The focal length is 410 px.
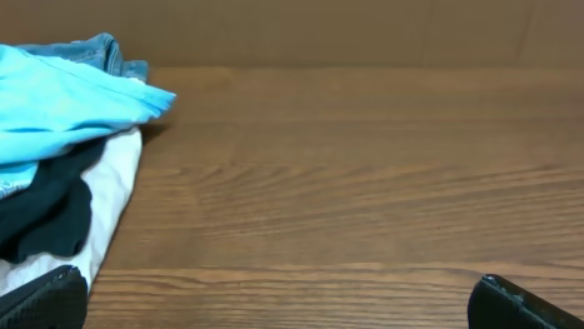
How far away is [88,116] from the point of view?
0.372 metres

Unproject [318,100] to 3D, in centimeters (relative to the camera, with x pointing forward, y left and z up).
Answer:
(51.3, -3.3, 8.1)

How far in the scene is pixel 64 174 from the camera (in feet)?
1.060

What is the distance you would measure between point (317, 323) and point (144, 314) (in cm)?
11.1

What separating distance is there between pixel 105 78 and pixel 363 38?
35.4 cm

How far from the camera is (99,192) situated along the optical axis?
32.4 centimetres

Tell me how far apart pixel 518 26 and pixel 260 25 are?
371mm

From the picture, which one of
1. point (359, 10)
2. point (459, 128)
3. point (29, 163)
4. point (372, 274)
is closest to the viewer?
point (372, 274)

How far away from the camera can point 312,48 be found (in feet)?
1.936

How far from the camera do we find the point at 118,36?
0.570 m

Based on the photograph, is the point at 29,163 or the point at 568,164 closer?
the point at 29,163

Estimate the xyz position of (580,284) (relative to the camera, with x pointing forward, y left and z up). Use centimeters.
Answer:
(29.1, -20.2, -8.4)

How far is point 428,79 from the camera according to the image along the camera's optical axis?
1.873 feet

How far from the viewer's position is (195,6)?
0.548 meters

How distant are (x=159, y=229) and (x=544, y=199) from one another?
33.3 cm

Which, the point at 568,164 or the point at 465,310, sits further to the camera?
the point at 568,164

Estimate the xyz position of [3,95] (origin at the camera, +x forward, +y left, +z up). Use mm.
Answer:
(359, 265, 63)

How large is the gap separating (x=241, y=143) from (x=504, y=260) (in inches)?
10.32

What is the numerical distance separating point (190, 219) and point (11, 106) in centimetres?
19.1

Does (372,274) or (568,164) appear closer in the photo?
(372,274)

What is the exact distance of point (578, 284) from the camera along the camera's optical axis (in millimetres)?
291

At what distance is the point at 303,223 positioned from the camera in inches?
13.21

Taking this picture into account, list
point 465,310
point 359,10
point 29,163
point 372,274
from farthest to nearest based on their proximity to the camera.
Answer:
point 359,10
point 29,163
point 372,274
point 465,310
